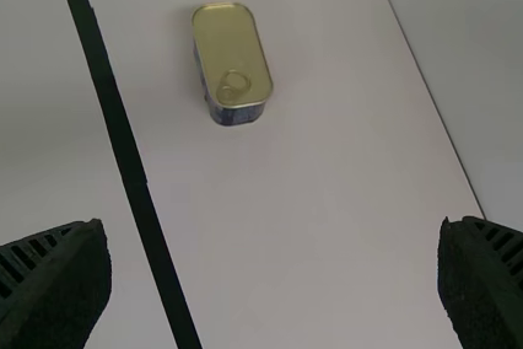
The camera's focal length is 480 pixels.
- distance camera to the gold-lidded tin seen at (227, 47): 42 cm
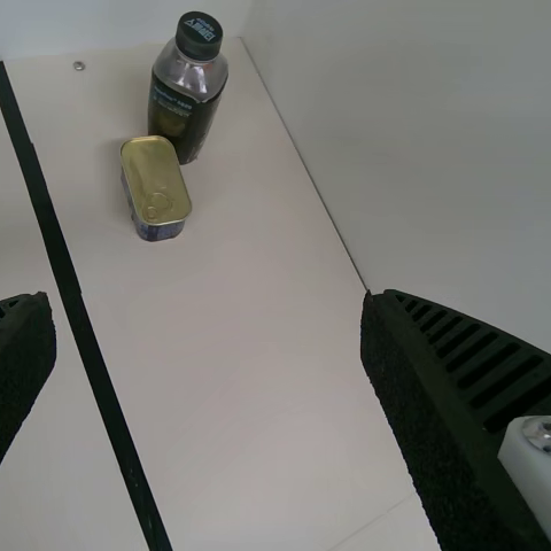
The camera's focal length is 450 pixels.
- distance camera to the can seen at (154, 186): 45 cm
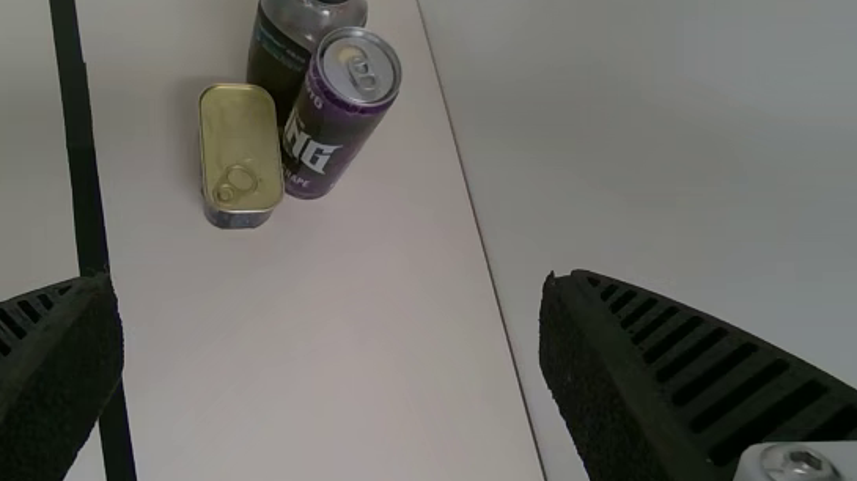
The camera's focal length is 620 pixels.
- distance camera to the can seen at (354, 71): 37 cm
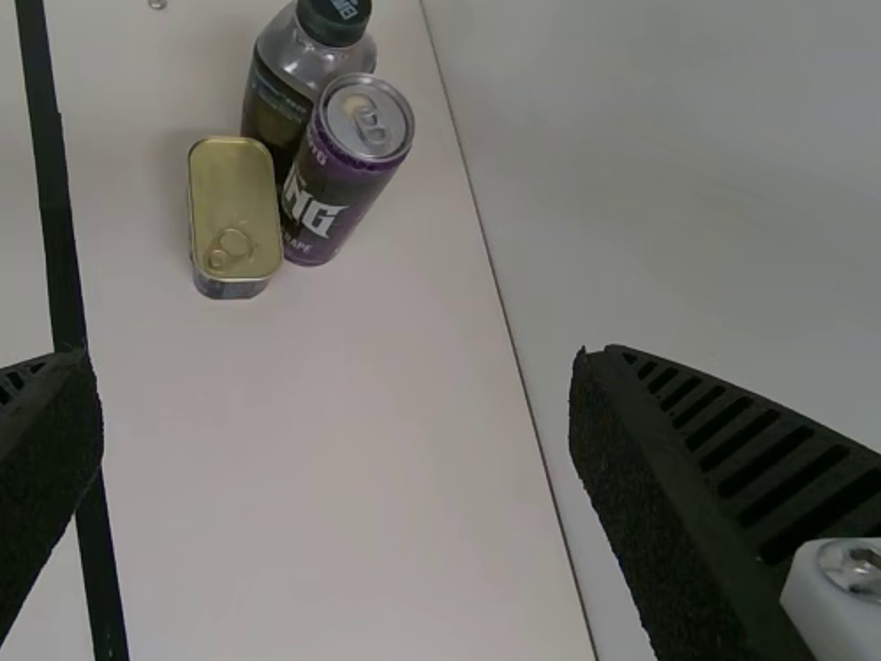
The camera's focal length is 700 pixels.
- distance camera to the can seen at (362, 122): 37 cm
